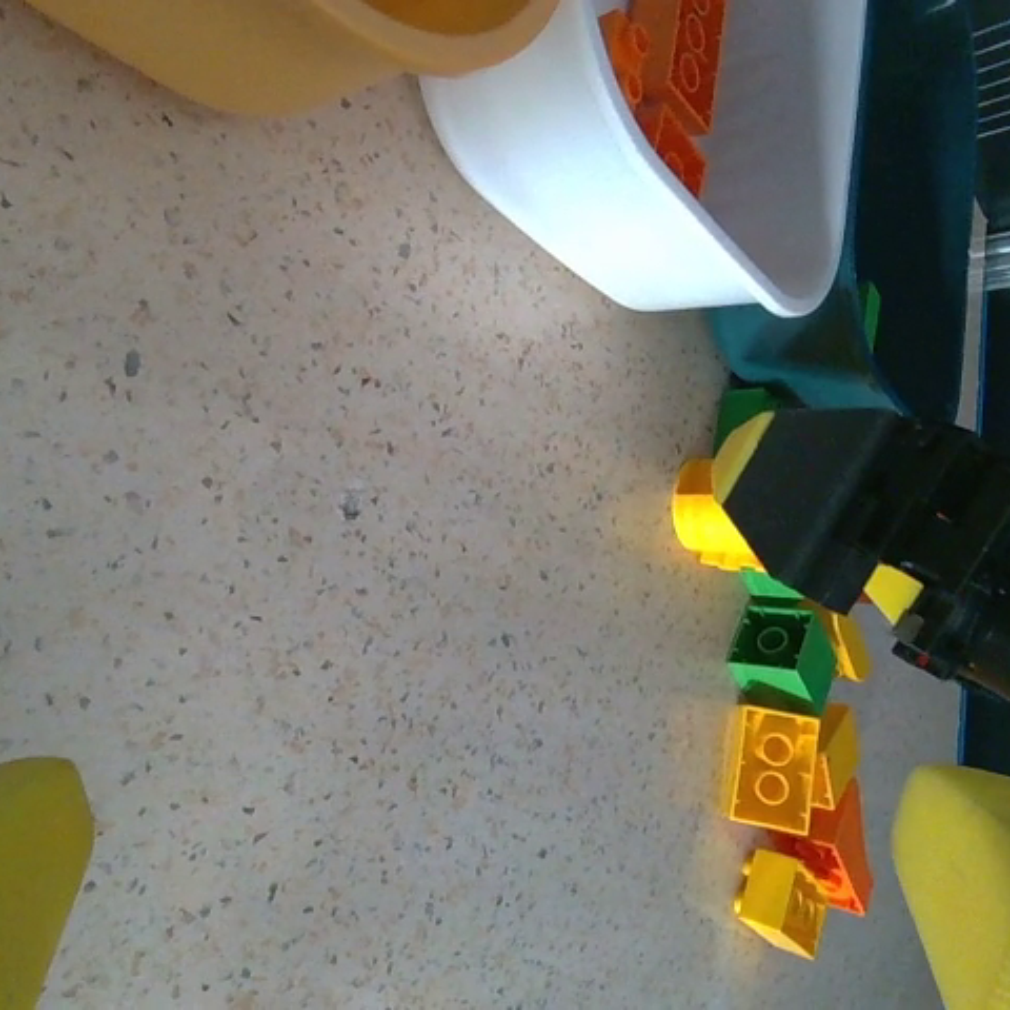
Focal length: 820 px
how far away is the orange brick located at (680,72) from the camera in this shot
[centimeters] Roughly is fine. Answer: Around 28 centimeters.
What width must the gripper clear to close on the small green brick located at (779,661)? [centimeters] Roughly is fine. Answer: It measures about 5 centimeters.
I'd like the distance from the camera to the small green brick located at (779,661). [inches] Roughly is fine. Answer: The depth is 14 inches.
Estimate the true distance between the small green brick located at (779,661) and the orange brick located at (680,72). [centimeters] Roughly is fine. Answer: I get 24 centimeters.
